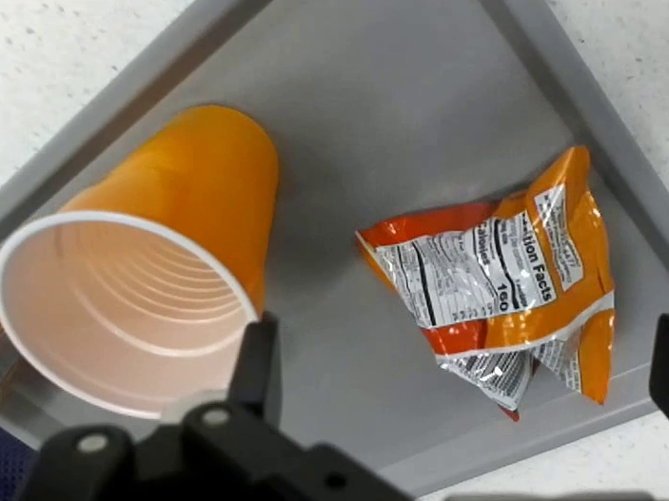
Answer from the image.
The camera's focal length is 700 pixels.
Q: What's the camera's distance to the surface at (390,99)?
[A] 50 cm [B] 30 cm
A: B
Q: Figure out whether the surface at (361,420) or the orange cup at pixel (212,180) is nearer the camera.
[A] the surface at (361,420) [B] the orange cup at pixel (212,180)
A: B
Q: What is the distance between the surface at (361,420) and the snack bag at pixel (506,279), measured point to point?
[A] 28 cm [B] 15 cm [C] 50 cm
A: B
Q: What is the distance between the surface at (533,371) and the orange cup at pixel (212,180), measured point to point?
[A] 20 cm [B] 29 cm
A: A
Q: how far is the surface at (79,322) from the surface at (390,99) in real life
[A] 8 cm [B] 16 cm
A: B
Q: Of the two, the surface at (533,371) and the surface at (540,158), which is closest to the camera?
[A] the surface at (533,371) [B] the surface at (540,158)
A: B
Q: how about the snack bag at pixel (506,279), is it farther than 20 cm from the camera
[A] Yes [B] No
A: A
